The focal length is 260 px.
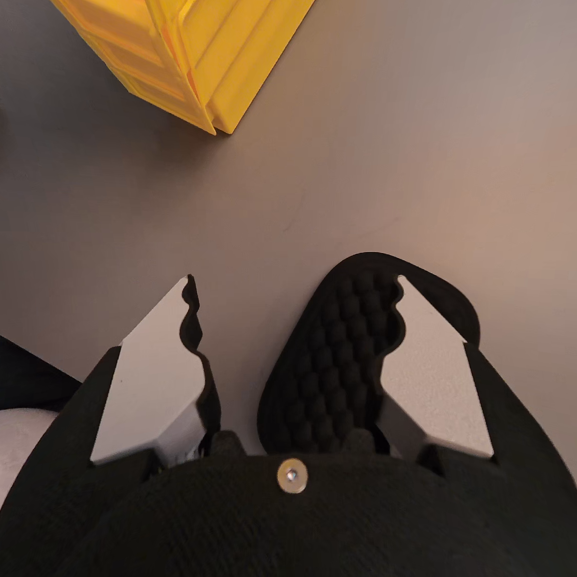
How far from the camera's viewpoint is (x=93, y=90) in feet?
0.919

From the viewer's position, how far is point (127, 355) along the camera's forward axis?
3.26 inches

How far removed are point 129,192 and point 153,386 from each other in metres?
0.250

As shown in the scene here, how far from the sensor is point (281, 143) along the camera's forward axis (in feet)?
0.801

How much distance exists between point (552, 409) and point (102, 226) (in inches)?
16.01

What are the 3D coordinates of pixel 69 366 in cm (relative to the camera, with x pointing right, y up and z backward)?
(-19.8, -7.1, -24.5)

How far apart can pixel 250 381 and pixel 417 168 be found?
0.755 feet

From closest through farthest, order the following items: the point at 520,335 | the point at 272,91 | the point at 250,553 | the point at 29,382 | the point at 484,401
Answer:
the point at 250,553 < the point at 484,401 < the point at 520,335 < the point at 272,91 < the point at 29,382

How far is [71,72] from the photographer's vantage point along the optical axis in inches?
11.30

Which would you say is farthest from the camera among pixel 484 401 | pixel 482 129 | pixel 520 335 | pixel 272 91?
pixel 272 91

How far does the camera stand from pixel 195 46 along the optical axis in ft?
0.549

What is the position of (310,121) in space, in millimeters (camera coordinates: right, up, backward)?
(20, 153, -243)

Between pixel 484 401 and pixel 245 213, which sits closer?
pixel 484 401

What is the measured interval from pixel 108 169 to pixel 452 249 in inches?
12.84

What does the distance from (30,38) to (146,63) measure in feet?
0.806

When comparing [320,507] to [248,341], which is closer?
[320,507]

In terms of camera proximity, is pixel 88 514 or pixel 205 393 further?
pixel 205 393

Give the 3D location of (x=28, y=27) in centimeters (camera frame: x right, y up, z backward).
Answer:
(-28.3, 28.5, -30.2)

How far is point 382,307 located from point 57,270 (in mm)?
300

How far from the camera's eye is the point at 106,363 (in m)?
0.081

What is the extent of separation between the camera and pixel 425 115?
22.8 centimetres

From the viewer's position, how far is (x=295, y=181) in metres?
0.238

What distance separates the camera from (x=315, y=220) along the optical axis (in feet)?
0.756
